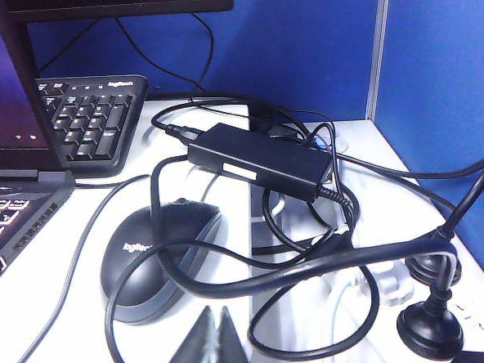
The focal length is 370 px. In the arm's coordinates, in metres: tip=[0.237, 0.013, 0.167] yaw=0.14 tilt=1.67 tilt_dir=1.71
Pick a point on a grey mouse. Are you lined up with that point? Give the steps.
Grey mouse: pixel (133, 278)
Spot straight below the gripper: below the picture
Gap right in the picture ≈ -0.062 m
Gap up in the picture ≈ 0.090 m
Picture right, in the arm's axes = (cos(yaw), sin(yaw)) = (cos(0.14), sin(0.14)) = (0.990, 0.140)
Picture up, in the arm's axes = (-sin(yaw), cos(yaw)) = (-0.140, 0.990)
Move = gap right × picture right + gap up × picture up = -0.062 × (0.990, 0.140) + 0.090 × (-0.140, 0.990) = (-0.074, 0.080) m
Goal = tip + move = (0.237, 0.013) + (-0.074, 0.080) = (0.163, 0.093) m
Length of the move = √((-0.074)² + 0.080²) = 0.109 m
Lined up (within 0.02 m)? 0.109 ≥ 0.02, so no
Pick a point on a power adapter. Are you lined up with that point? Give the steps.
Power adapter: pixel (262, 159)
Spot straight below the gripper: below the picture
Gap right in the picture ≈ 0.012 m
Gap up in the picture ≈ 0.240 m
Picture right, in the arm's axes = (cos(yaw), sin(yaw)) = (cos(0.14), sin(0.14)) = (0.990, 0.140)
Picture up, in the arm's axes = (-sin(yaw), cos(yaw)) = (-0.140, 0.990)
Move = gap right × picture right + gap up × picture up = 0.012 × (0.990, 0.140) + 0.240 × (-0.140, 0.990) = (-0.022, 0.239) m
Goal = tip + move = (0.237, 0.013) + (-0.022, 0.239) = (0.215, 0.252) m
Length of the move = √((-0.022)² + 0.239²) = 0.240 m
Lined up (within 0.02 m)? 0.240 ≥ 0.02, so no
